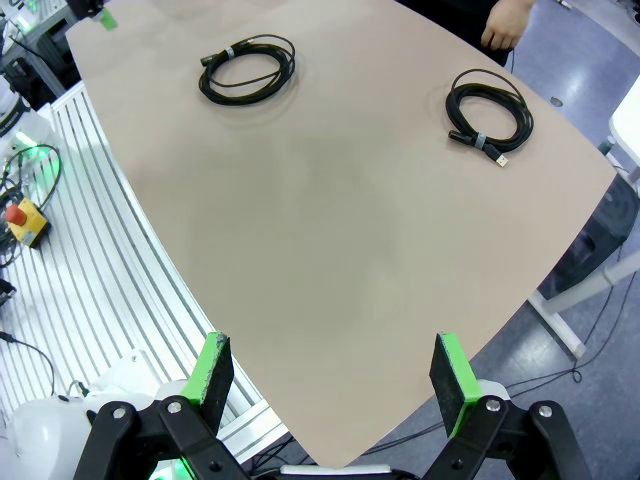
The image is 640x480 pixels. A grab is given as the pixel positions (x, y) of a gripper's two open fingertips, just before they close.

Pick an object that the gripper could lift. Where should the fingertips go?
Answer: [[508, 130], [532, 144]]

